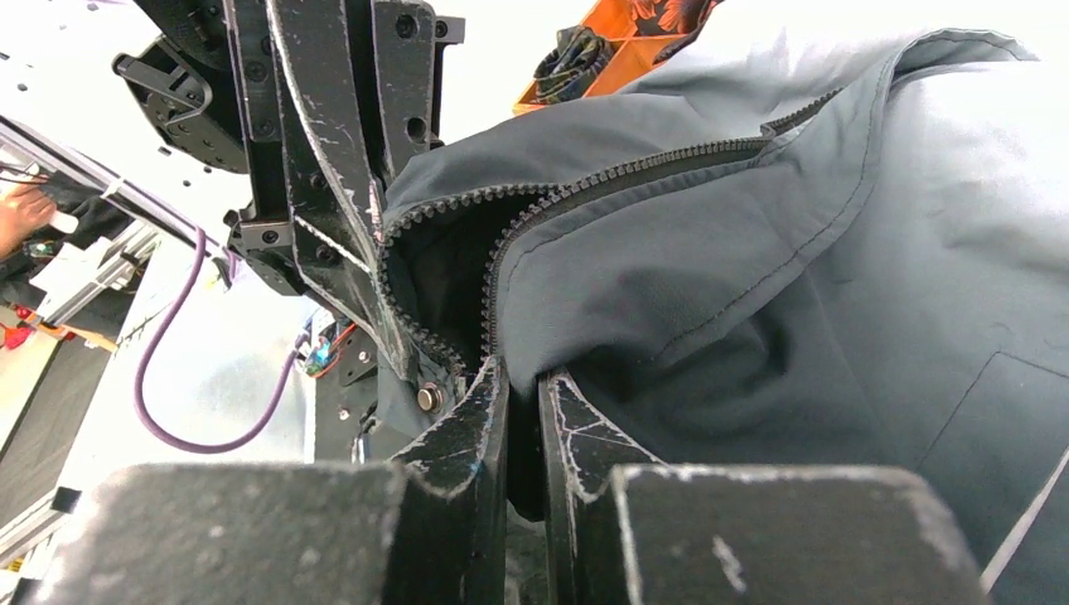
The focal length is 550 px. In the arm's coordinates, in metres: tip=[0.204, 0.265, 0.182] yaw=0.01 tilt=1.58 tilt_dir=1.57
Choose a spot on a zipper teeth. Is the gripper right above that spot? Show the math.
Zipper teeth: pixel (439, 207)
Spot straight below the gripper: (525, 365)
Gap right in the image ≈ -0.012 m
Gap up in the image ≈ 0.041 m
Image right, in the arm's axes = (cos(yaw), sin(yaw)) = (cos(0.01), sin(0.01)) = (1.000, 0.010)
Image up, in the arm's axes = (-sin(yaw), cos(yaw)) = (-0.010, 1.000)
Move = gap right × image right + gap up × image up = -0.012 × (1.000, 0.010) + 0.041 × (-0.010, 1.000) = (-0.012, 0.041) m
Goal = tip + move = (0.204, 0.265) + (-0.012, 0.041) = (0.192, 0.306) m
Distance to move = √((-0.012)² + 0.041²) = 0.043 m
Lined up (within 0.02 m)? 0.043 ≥ 0.02, so no
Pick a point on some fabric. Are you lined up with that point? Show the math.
Fabric: pixel (569, 69)
Spot straight below the gripper: (525, 365)
Gap right in the image ≈ -0.021 m, after correcting for the viewing angle (in raw pixels, the point is right of the landing spot)
Gap up in the image ≈ 0.370 m
Image right, in the arm's axes = (cos(yaw), sin(yaw)) = (cos(0.01), sin(0.01)) = (1.000, 0.010)
Image up, in the arm's axes = (-sin(yaw), cos(yaw)) = (-0.010, 1.000)
Move = gap right × image right + gap up × image up = -0.021 × (1.000, 0.010) + 0.370 × (-0.010, 1.000) = (-0.025, 0.370) m
Goal = tip + move = (0.204, 0.265) + (-0.025, 0.370) = (0.179, 0.635) m
Distance to move = √((-0.025)² + 0.370²) = 0.371 m
Lined up (within 0.02 m)? 0.371 ≥ 0.02, so no
